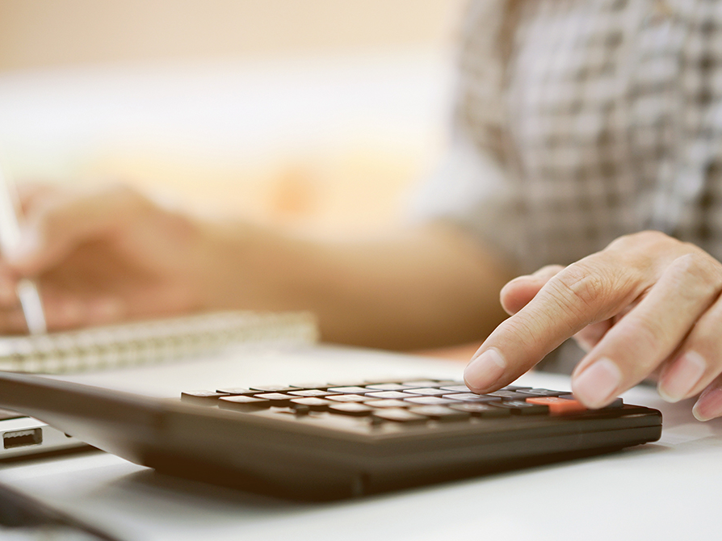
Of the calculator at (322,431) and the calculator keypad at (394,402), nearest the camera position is the calculator.
